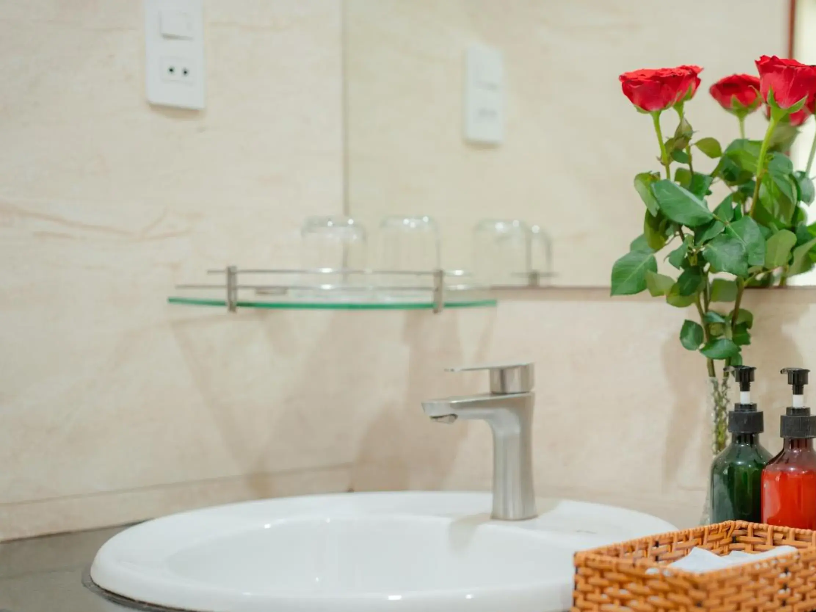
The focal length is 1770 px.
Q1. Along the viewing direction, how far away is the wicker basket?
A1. The range from the camera to the wicker basket is 1.6 m.

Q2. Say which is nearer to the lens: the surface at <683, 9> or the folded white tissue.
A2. Of the surface at <683, 9> and the folded white tissue, the shallower in depth is the folded white tissue.

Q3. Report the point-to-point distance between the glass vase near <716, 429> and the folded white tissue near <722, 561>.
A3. A string stretched from the glass vase near <716, 429> to the folded white tissue near <722, 561> would measure 0.3 m.

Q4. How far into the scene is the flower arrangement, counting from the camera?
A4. The distance from the camera to the flower arrangement comes out to 2.0 m.

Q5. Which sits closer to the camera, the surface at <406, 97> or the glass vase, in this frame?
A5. Depth-wise, of the surface at <406, 97> and the glass vase, the nearer is the glass vase.

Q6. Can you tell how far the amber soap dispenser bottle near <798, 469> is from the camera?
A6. From the viewpoint of this photo, the amber soap dispenser bottle near <798, 469> is 1.8 m away.

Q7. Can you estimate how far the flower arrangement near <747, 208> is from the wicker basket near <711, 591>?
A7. From the wicker basket near <711, 591> to the flower arrangement near <747, 208> it is 0.6 m.

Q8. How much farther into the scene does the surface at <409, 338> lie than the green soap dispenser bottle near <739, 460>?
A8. The depth of the surface at <409, 338> exceeds that of the green soap dispenser bottle near <739, 460> by 0.5 m.

